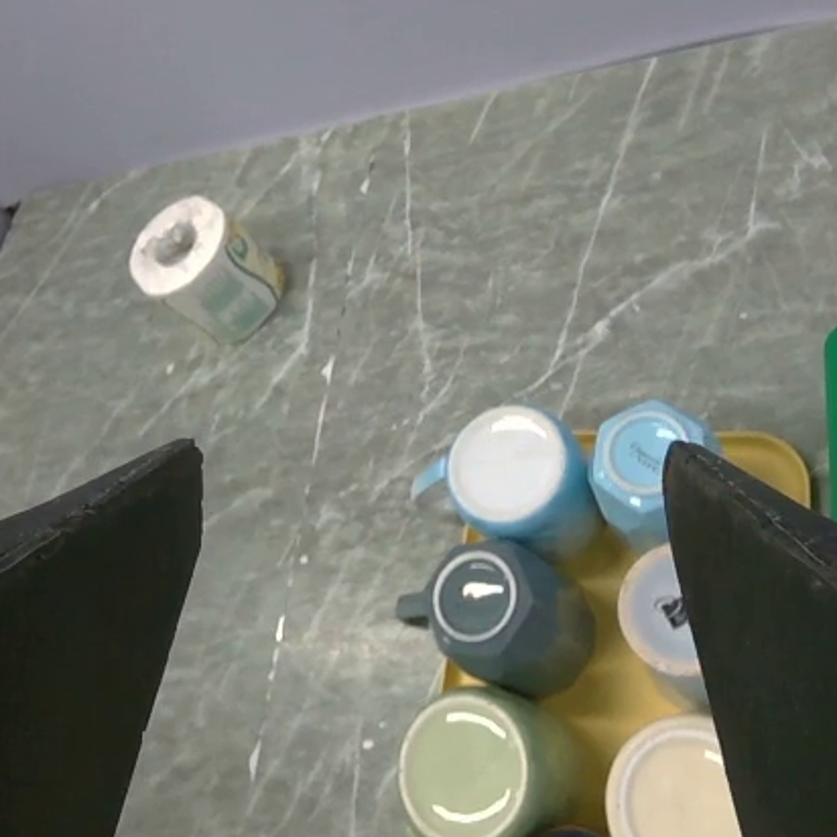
**Question:** Suppose a robot drags the yellow board seen at (614, 699) a little to the left. Relative to the image, is that toward the centre or away from the centre?
**Answer:** Toward the centre

**Question:** Which way should a virtual pan shift the view, left or right, so that the yellow board seen at (614, 699) drifts toward the edge?
**Answer:** Left

